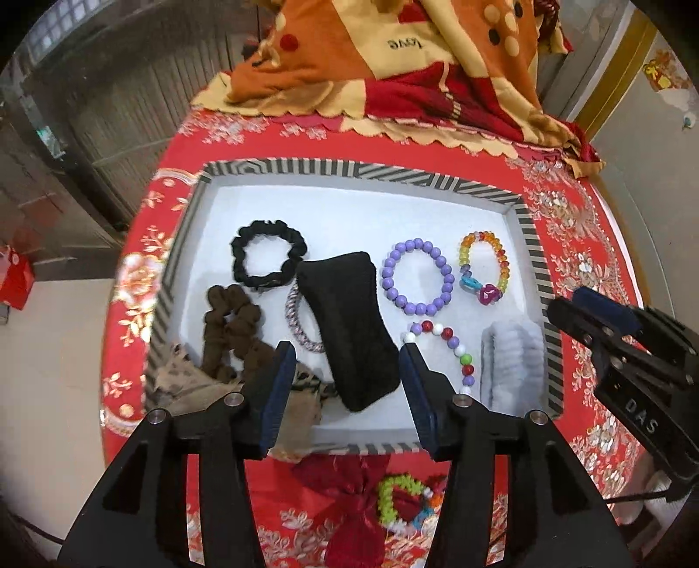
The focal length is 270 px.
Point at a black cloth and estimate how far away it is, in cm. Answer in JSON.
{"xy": [338, 286], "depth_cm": 16.9}
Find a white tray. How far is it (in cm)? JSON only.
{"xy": [340, 213], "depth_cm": 24.3}
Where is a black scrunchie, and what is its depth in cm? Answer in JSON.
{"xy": [258, 227], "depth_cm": 21.8}
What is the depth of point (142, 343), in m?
0.181
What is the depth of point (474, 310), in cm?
21.8
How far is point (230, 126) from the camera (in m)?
0.291
